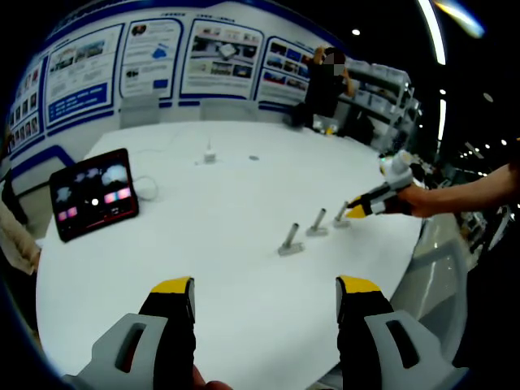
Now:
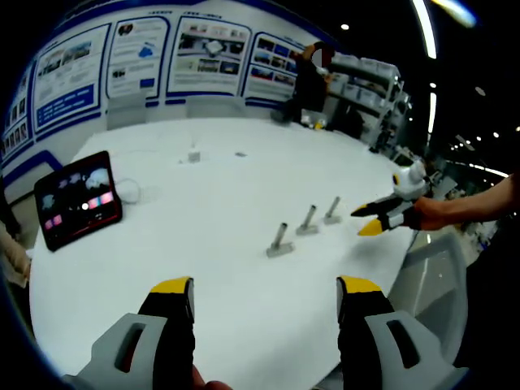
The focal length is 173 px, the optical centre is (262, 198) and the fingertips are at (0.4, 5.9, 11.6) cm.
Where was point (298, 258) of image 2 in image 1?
[307, 258]
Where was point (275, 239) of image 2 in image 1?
[286, 239]
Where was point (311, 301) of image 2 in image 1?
[318, 300]
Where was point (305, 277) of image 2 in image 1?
[313, 276]
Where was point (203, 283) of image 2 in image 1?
[210, 282]
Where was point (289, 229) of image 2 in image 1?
[300, 230]
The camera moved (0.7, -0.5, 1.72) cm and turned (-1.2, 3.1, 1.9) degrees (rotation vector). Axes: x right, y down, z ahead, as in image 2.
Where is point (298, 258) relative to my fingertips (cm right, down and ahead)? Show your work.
Same point in image 1: (307, 258)
Lens distortion: small
With the camera's turn undone = (307, 258) rotated by (1.2, -3.1, -1.9) degrees = (299, 252)
Parallax in y = 252 - 258 = -6 px, too small to triangulate
Estimated depth: about 29.5 cm
Right of the camera: about 6.5 cm
Down from the camera: about 10.8 cm
Offset = (right, down, depth) - fingertips = (6.5, 10.8, 29.5) - (0.4, 5.9, 11.6) = (6.1, 4.9, 17.9) cm
Between the fingers? no
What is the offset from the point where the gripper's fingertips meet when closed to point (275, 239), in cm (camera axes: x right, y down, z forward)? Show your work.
Same point in image 1: (286, 239)
Lens distortion: small
With the camera's turn undone = (286, 239) rotated by (1.2, -3.1, -1.9) degrees = (278, 234)
Parallax in y = 234 - 239 = -5 px, too small to triangulate
Estimated depth: about 29.3 cm
Right of the camera = (x - centre x) * depth / focal length = (275 - 262) * 29.3 / 173 = 2.2 cm
Down from the camera = (y - centre y) * depth / focal length = (239 - 198) * 29.3 / 173 = 6.9 cm
Offset = (right, down, depth) - fingertips = (2.2, 6.9, 29.3) - (0.4, 5.9, 11.6) = (1.8, 1.0, 17.7) cm
Between the fingers? no
